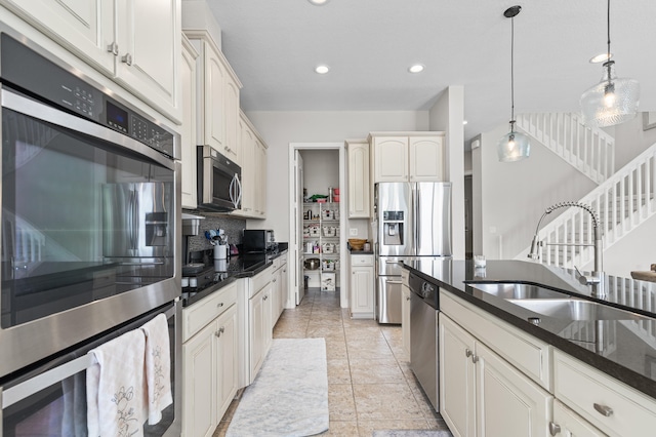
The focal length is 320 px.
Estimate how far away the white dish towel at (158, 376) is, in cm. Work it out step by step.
Endpoints: (155, 316), (161, 419)
Actual size ≈ 33.8 cm
Size in the image = √((161 − 155)² + (419 − 316)²) = 103 px
Distance from the camera = focal length × actual size / size in the image = 320 × 33.8 / 103 = 105.0 cm
